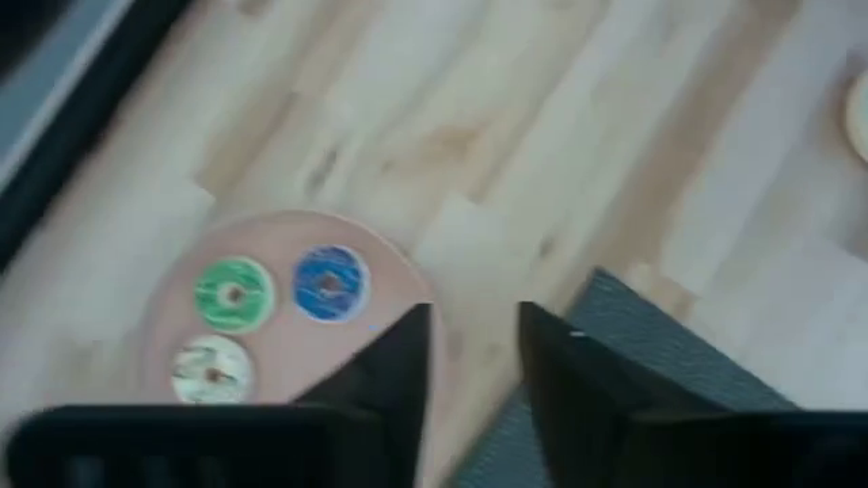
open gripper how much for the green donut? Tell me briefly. In reality, the green donut is 4.8 cm wide.
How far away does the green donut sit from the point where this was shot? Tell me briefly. From the lens, the green donut is about 27.4 cm away.
